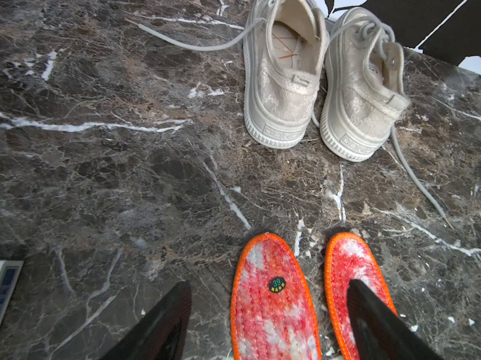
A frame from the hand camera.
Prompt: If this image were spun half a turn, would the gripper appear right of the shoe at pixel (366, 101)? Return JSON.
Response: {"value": "yes"}

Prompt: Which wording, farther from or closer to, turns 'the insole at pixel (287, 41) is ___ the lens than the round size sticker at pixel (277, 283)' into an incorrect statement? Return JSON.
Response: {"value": "closer to"}

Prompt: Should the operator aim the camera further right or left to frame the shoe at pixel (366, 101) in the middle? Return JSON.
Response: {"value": "right"}

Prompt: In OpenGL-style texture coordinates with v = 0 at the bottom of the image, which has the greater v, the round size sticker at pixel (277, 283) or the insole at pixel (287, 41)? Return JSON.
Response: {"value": "the insole"}

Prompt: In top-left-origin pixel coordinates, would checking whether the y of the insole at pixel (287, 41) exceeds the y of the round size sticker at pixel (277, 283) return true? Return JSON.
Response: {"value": "no"}

